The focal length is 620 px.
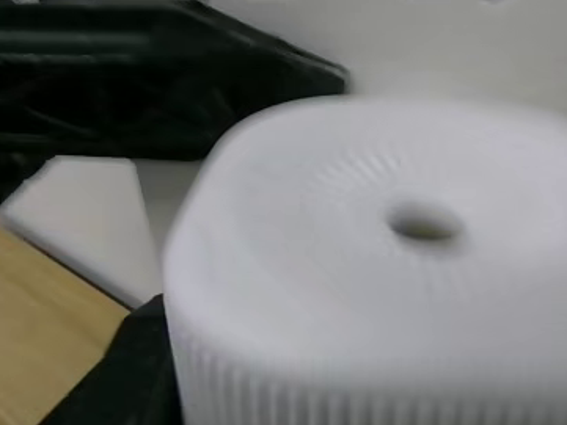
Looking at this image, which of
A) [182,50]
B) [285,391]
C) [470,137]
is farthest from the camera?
[182,50]

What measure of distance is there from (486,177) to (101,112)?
7.3 centimetres

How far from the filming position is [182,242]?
6.6 centimetres

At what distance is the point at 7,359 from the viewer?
43.1 cm

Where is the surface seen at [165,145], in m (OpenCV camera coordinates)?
(-0.022, -0.012, 0.118)

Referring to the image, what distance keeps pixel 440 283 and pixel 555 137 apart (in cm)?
3.0

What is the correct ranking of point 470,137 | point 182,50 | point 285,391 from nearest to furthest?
point 285,391 → point 470,137 → point 182,50

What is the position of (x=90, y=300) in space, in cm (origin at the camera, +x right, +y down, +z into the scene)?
(-14.0, 6.5, 46.4)

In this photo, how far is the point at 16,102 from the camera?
0.116m

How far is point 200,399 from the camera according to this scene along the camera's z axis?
0.206 feet

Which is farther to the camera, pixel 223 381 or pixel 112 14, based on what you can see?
pixel 112 14

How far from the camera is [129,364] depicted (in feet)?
0.228

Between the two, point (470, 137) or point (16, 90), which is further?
point (16, 90)

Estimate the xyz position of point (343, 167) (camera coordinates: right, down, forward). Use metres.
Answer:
(0.007, -0.005, 0.075)

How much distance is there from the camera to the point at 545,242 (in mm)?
64

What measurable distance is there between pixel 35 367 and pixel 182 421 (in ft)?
1.293

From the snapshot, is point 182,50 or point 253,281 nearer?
point 253,281

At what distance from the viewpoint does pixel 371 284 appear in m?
0.060

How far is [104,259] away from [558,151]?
412mm

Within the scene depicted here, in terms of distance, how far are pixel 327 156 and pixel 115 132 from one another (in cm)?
5.5

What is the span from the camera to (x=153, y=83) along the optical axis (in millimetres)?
111

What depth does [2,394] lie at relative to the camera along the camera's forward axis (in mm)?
410
